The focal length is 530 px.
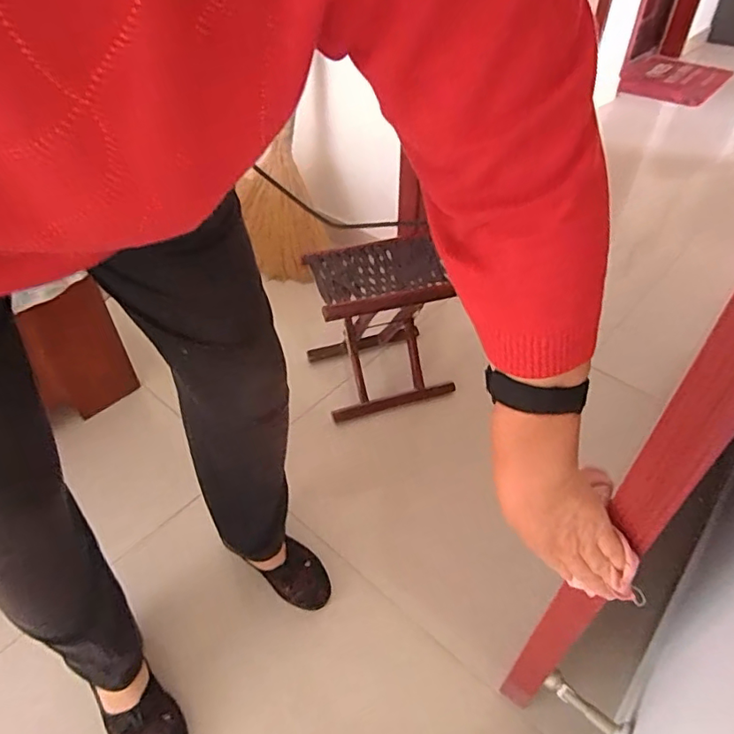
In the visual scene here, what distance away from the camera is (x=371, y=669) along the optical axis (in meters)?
0.968

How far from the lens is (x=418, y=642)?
0.999 meters

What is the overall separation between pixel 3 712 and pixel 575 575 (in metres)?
0.925

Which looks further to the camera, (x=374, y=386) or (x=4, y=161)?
(x=374, y=386)

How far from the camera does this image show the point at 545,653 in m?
0.644

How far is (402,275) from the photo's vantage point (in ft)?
3.758

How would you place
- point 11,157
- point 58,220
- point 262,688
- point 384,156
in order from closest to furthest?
point 11,157
point 58,220
point 262,688
point 384,156

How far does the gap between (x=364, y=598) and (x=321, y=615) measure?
0.095m

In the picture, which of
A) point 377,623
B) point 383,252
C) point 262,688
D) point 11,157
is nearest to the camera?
point 11,157

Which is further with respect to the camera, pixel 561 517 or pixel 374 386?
pixel 374 386

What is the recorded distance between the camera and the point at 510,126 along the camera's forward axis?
256mm

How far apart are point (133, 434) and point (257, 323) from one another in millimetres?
824

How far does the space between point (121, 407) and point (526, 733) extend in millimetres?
1074

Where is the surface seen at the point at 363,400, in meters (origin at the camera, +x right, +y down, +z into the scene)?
(-0.007, 0.079, 1.274)

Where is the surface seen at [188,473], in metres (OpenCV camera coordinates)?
(-0.443, 0.265, 1.325)

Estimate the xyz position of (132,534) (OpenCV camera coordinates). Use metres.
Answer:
(-0.531, 0.379, 1.206)

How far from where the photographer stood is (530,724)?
2.756ft

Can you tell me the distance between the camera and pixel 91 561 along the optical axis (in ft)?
2.306

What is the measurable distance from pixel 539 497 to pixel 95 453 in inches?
43.90

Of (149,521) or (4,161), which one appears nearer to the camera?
(4,161)

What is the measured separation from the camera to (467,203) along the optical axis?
0.303 meters

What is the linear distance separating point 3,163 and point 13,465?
419 mm

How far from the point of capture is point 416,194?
1418 millimetres
